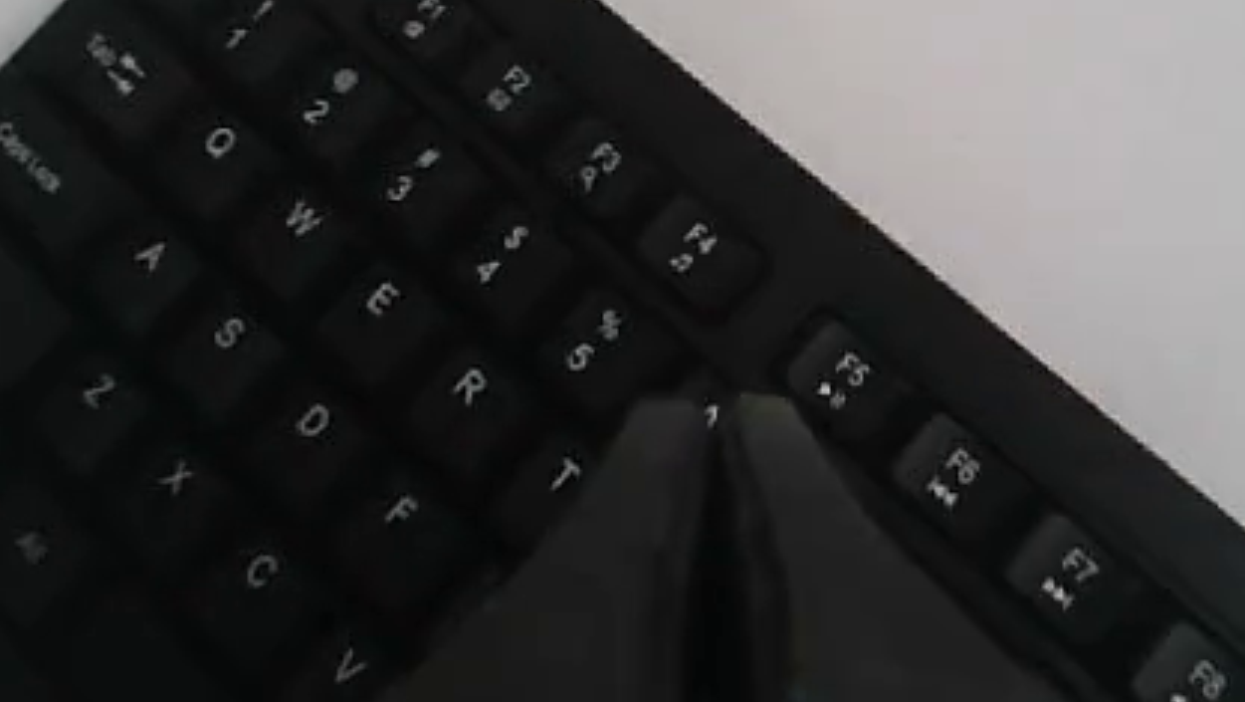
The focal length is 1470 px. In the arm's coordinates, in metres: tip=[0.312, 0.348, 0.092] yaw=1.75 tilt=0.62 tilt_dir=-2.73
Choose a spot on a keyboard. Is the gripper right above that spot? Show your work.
Keyboard: pixel (210, 365)
Going straight down, the gripper lands at: (795, 566)
Offset right in the picture ≈ -0.085 m
Offset up in the picture ≈ 0.028 m
Picture right, in the arm's axes = (cos(yaw), sin(yaw)) = (cos(1.75), sin(1.75)) = (-0.178, 0.984)
Picture up, in the arm's axes = (-sin(yaw), cos(yaw)) = (-0.984, -0.178)
Move = offset right × picture right + offset up × picture up = -0.085 × (-0.178, 0.984) + 0.028 × (-0.984, -0.178) = (-0.012, -0.089) m
Target = tip + move = (0.312, 0.348) + (-0.012, -0.089) = (0.300, 0.259) m
Length of the move = √((-0.012)² + (-0.089)²) = 0.090 m
Lined up (within 0.02 m)? 0.090 ≥ 0.02, so no
